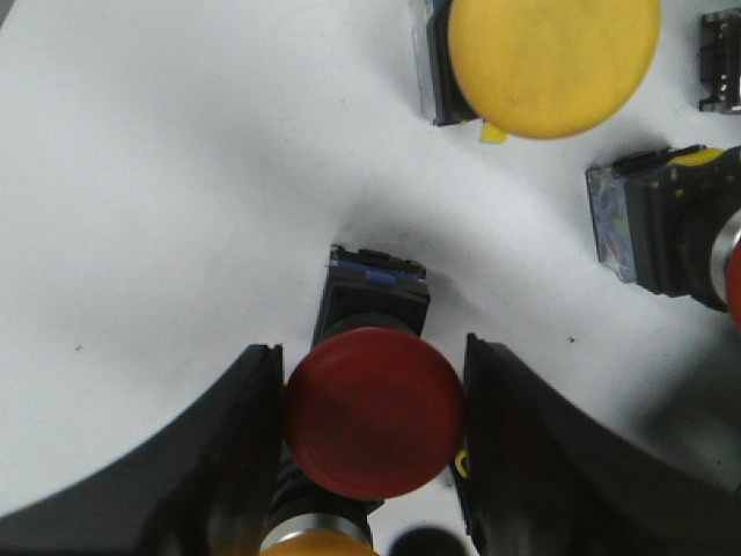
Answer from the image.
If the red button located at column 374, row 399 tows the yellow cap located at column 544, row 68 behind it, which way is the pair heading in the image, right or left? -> left
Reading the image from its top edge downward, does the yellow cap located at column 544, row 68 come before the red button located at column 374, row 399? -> yes
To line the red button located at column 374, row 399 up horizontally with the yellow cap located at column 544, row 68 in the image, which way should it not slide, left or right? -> left
